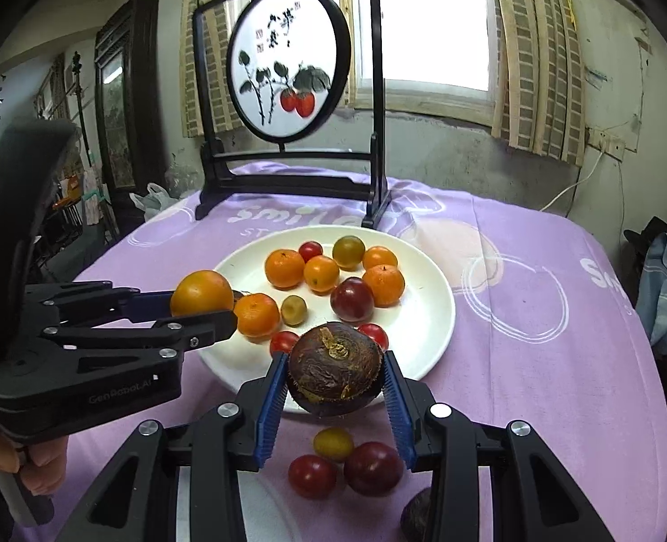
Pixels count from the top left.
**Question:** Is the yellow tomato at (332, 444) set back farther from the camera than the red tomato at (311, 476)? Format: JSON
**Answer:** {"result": true}

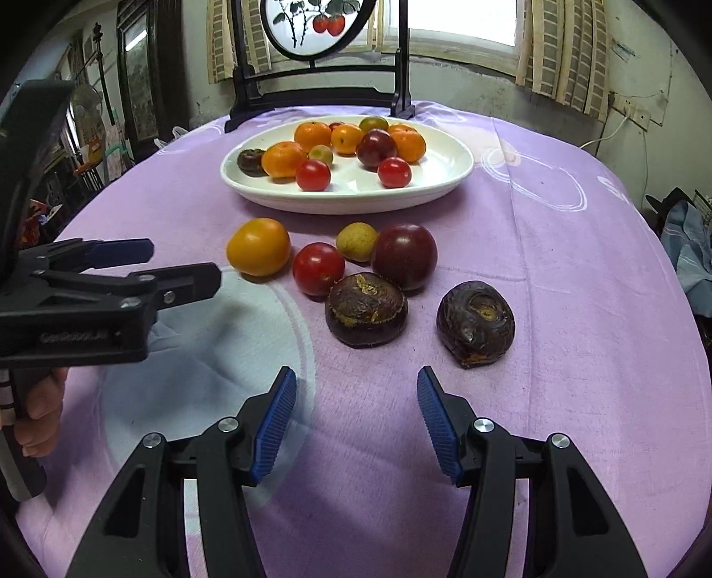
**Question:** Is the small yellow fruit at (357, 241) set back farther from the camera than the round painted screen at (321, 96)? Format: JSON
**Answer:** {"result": false}

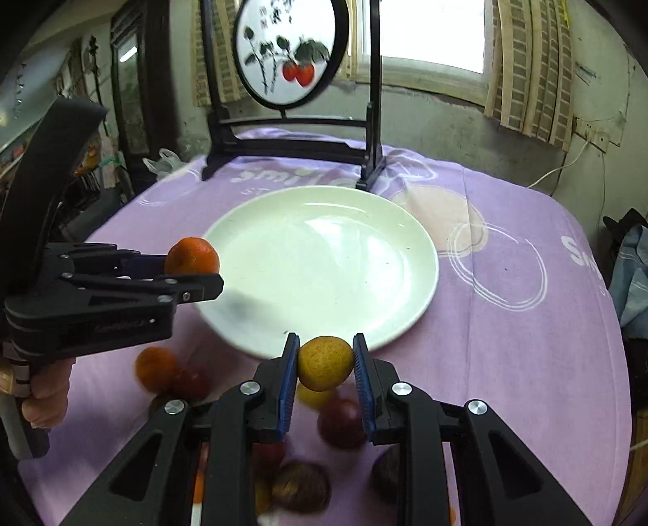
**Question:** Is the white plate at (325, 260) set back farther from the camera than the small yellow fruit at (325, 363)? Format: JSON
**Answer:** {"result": true}

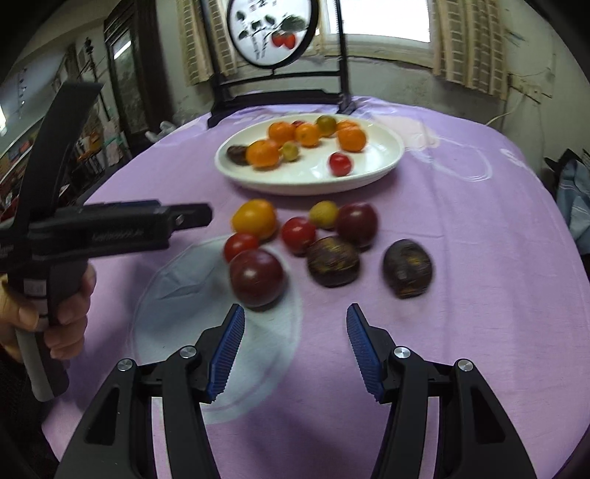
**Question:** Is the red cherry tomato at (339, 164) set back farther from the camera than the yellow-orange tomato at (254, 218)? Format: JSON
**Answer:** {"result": true}

